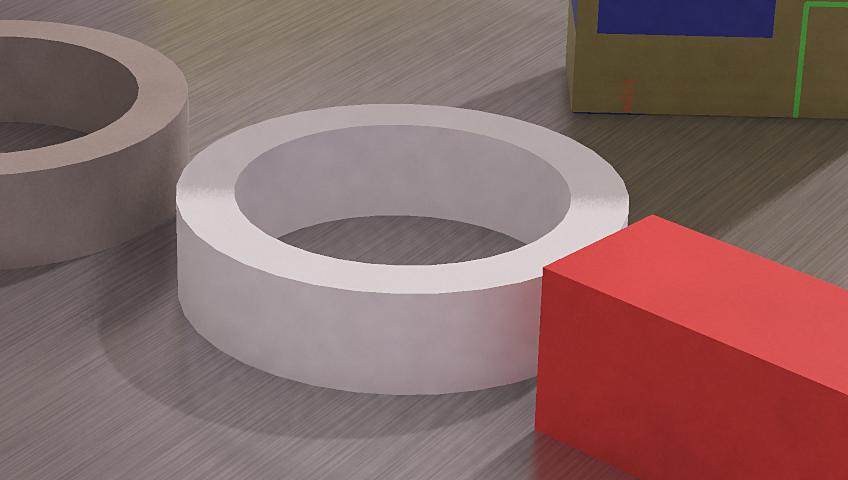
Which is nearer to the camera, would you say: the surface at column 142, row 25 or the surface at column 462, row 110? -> the surface at column 462, row 110
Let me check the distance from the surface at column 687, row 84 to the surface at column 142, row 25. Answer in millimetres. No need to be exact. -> approximately 163 mm
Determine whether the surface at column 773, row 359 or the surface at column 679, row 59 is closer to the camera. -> the surface at column 773, row 359
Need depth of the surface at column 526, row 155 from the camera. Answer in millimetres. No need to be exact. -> approximately 571 mm
